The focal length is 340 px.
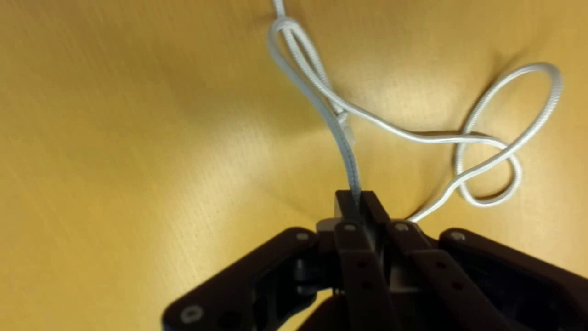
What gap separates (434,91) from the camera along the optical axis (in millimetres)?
281

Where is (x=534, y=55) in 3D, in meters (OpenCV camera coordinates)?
(0.193, -0.091, 0.273)

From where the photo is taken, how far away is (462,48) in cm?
26.9

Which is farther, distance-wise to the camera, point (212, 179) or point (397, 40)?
point (212, 179)

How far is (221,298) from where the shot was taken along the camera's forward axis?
0.295ft

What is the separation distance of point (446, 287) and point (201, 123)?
238 millimetres

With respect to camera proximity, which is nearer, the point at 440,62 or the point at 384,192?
the point at 440,62

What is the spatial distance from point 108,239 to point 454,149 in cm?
33.1

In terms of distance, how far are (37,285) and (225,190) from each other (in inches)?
8.64

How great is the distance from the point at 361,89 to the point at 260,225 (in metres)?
0.15

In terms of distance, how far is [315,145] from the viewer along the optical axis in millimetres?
293

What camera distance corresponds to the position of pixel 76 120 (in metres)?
0.28

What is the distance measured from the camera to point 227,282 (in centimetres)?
9.6

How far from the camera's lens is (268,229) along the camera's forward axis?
321 millimetres

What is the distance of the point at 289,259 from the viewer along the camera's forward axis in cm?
10.9

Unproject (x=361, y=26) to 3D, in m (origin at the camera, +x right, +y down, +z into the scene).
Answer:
(0.051, -0.109, 0.262)
